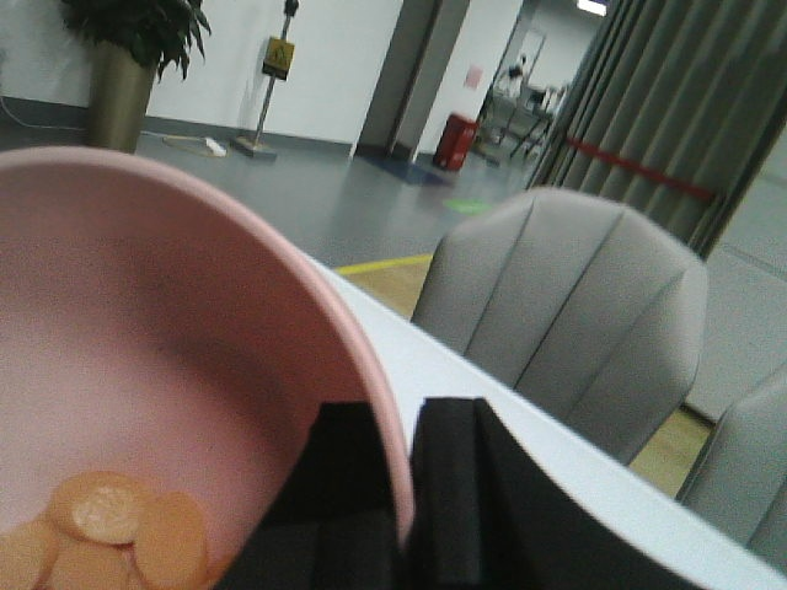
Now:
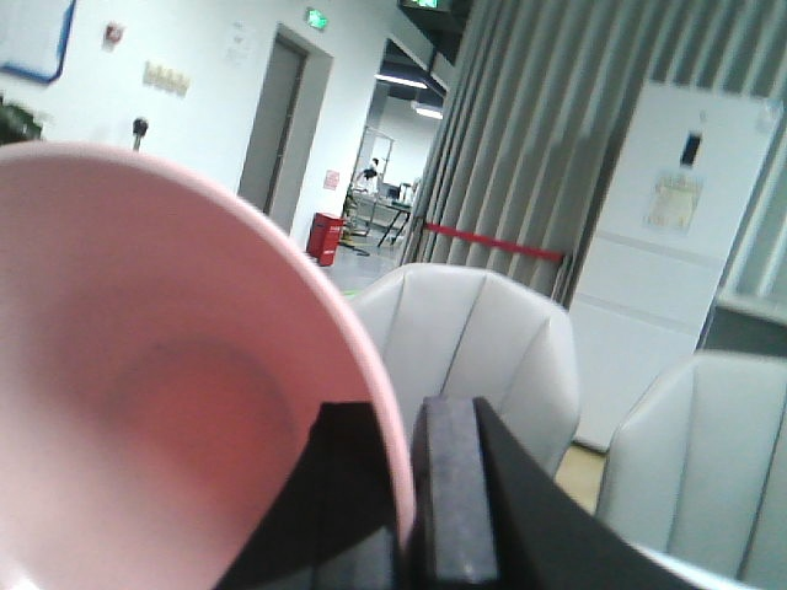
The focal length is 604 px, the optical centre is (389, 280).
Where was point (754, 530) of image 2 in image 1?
out of view
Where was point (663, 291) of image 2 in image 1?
out of view
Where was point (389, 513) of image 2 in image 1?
on the gripper
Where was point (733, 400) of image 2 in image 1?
out of view
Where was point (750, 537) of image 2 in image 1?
out of view
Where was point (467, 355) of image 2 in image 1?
[585, 296]
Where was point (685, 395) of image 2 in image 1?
out of view
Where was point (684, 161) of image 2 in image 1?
out of view
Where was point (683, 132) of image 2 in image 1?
out of view
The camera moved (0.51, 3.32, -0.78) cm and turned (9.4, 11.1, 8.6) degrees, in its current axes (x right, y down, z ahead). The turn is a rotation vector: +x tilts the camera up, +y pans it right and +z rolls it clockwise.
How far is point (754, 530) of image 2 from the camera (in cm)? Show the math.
Same point in image 1: out of view, so can't triangulate
Depth by eye ~ 94.5 cm
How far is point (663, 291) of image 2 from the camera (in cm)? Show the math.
Same point in image 1: out of view, so can't triangulate
Depth by eye ~ 273.0 cm
